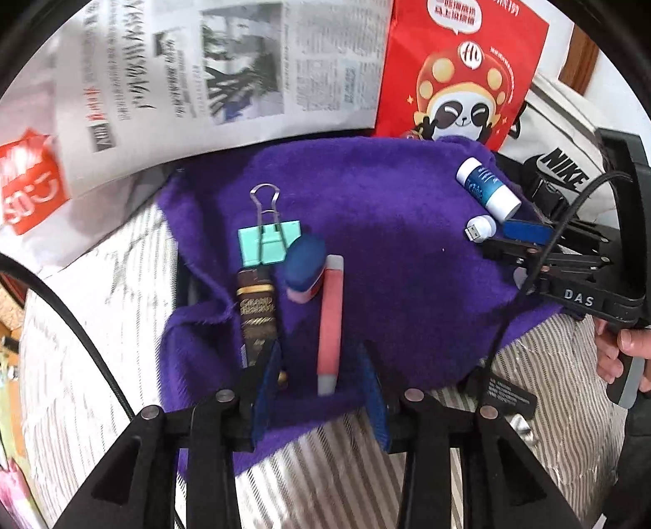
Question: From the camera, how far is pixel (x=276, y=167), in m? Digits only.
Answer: 0.213

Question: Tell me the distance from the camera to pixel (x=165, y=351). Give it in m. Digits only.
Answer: 0.107

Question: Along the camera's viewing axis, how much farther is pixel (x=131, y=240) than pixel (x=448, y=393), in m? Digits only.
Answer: 0.050

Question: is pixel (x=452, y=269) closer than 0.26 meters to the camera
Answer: Yep.

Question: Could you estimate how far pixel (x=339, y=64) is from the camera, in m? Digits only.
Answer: 0.170

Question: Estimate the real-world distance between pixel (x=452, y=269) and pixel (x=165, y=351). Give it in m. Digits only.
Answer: 0.208

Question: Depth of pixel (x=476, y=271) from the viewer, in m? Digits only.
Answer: 0.192

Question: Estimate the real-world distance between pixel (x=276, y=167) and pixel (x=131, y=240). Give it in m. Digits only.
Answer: 0.153

